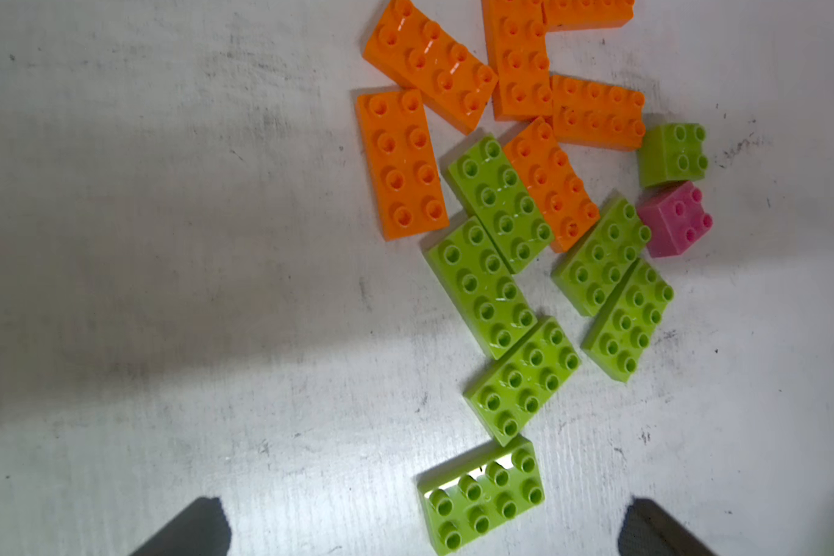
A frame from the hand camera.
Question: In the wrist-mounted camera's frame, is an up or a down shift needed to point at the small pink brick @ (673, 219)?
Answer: up

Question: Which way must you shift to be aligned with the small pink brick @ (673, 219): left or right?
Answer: right

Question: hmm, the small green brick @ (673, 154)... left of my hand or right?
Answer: right

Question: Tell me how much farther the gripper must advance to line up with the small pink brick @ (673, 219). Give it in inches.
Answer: 6.5

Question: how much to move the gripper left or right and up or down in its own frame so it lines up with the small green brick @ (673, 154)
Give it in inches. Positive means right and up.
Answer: (5.7, 1.8)

